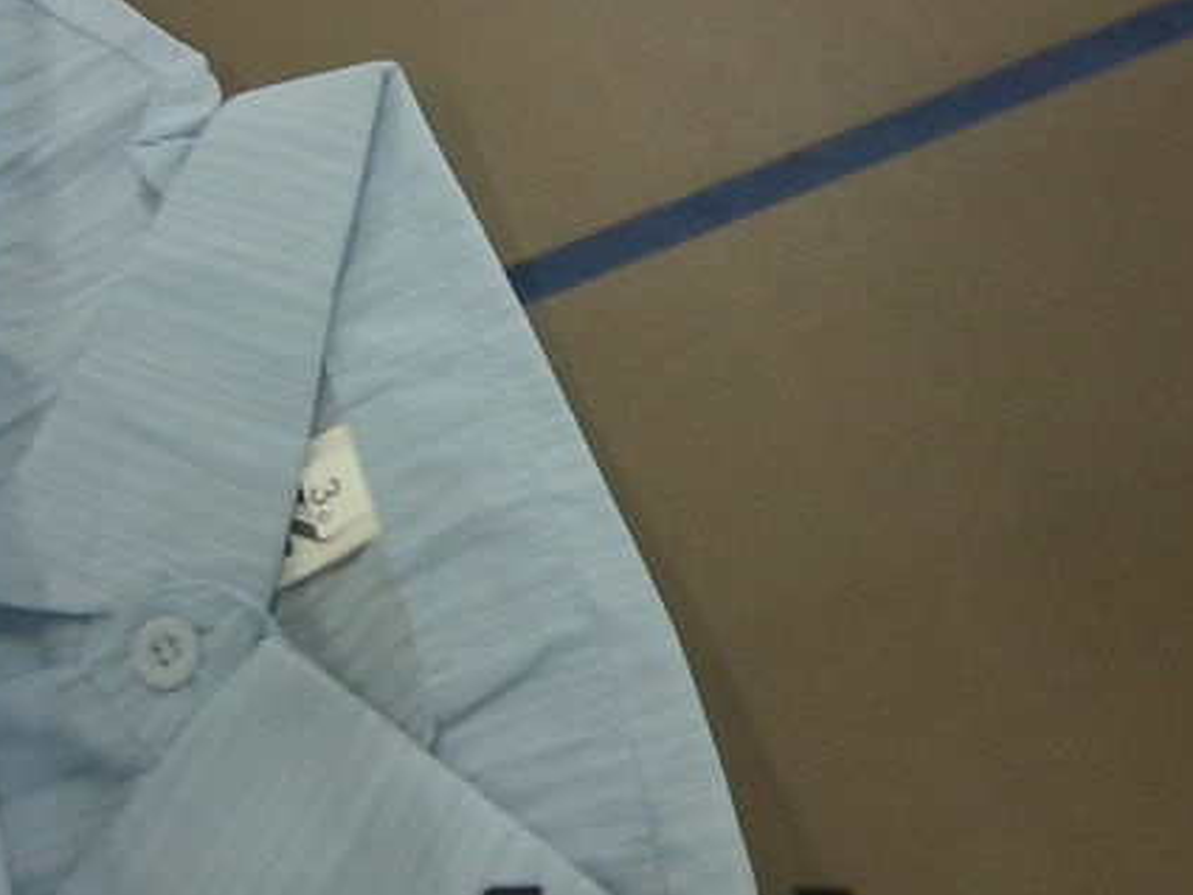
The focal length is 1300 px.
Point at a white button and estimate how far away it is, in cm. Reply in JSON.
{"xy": [167, 645], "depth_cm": 23.2}
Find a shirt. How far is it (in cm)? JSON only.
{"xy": [18, 313], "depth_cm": 28.2}
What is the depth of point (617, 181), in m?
0.27
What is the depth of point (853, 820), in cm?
20.4
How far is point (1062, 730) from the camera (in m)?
0.21
